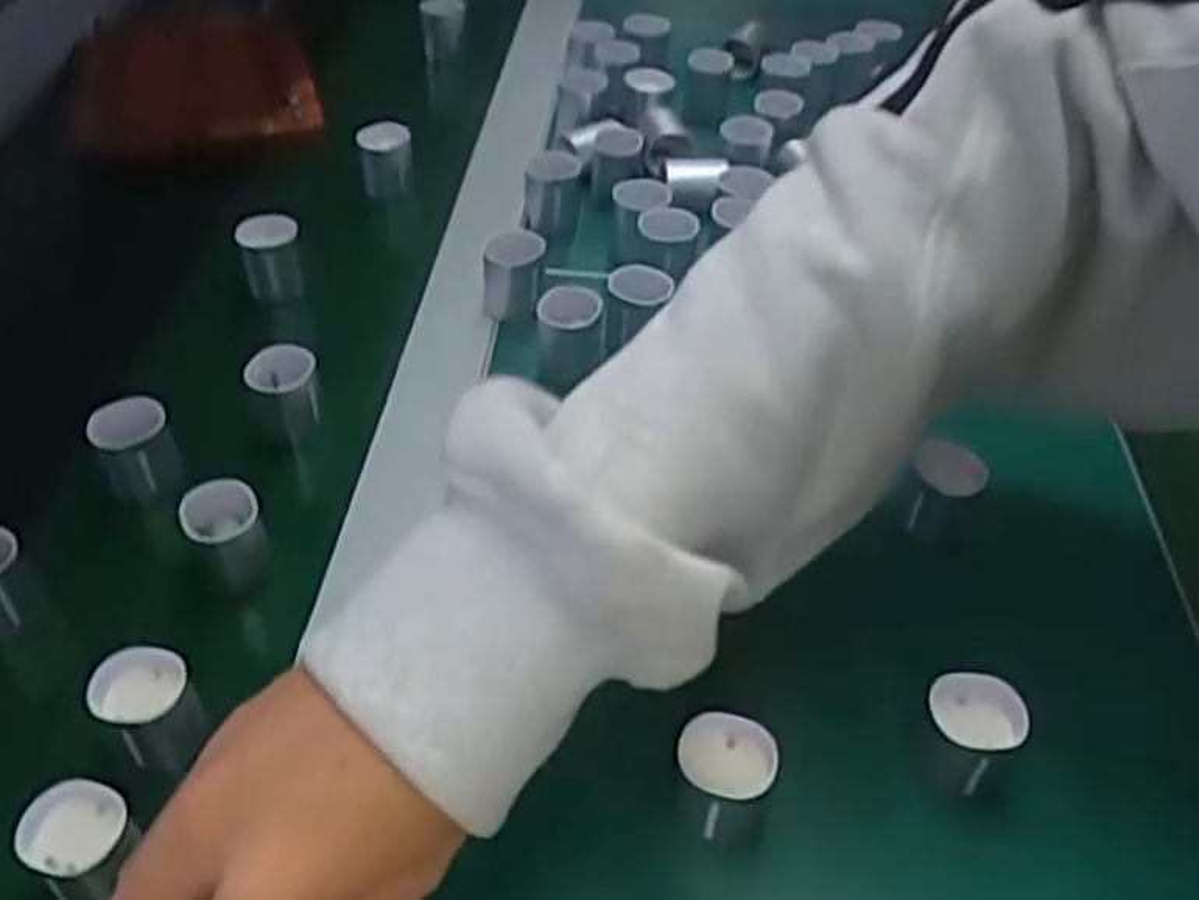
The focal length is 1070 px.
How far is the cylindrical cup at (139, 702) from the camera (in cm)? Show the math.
Opposite edges: (104, 658), (194, 757)
Physical size ~ 4.6 cm
Apparent size = sqrt((194 - 104)**2 + (757 - 658)**2) = 134 px
Distance = focal length * physical size / apparent size = 1070 * 4.6 / 134 = 36.7 cm
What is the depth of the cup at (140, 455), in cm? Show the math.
Opposite edges: (117, 399), (149, 502)
Physical size ~ 4.6 cm
Apparent size = sqrt((149 - 117)**2 + (502 - 399)**2) = 108 px
Distance = focal length * physical size / apparent size = 1070 * 4.6 / 108 = 45.6 cm
